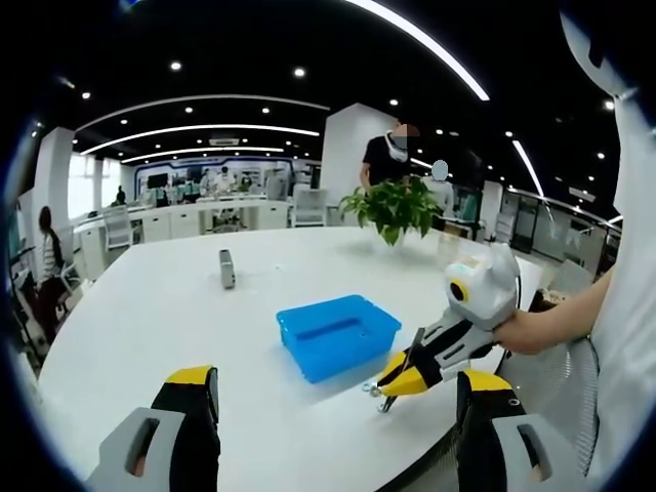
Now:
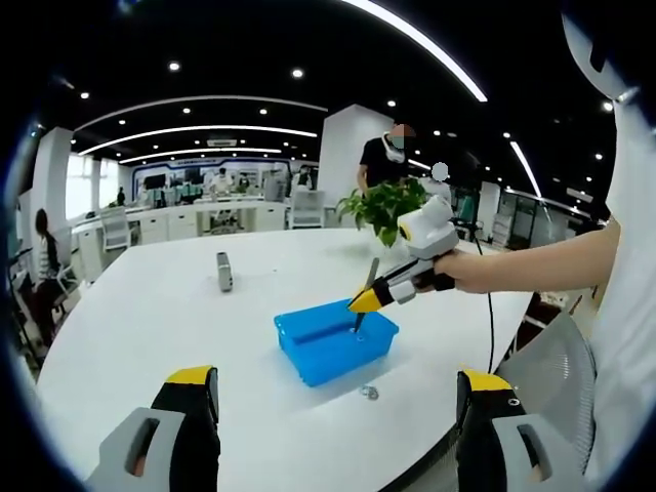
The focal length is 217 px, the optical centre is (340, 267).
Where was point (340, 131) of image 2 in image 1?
[343, 130]
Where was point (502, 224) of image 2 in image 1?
[505, 224]
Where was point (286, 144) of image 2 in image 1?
[288, 142]
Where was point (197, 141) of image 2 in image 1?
[199, 141]
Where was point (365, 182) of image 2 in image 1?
[368, 181]
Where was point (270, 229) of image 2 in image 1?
[272, 227]
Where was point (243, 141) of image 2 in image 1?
[245, 140]
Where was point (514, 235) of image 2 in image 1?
[516, 234]
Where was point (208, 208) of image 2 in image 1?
[211, 207]
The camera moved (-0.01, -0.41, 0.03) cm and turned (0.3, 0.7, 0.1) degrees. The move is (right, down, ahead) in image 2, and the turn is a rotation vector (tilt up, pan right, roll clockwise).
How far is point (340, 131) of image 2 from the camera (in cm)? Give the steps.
Match in image 1: (343, 130)
Lens distortion: too large to triangulate
Depth by eye ≈ 293.3 cm
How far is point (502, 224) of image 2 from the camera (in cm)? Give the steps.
Match in image 1: (505, 224)
Lens distortion: too large to triangulate
Depth by eye ≈ 443.3 cm
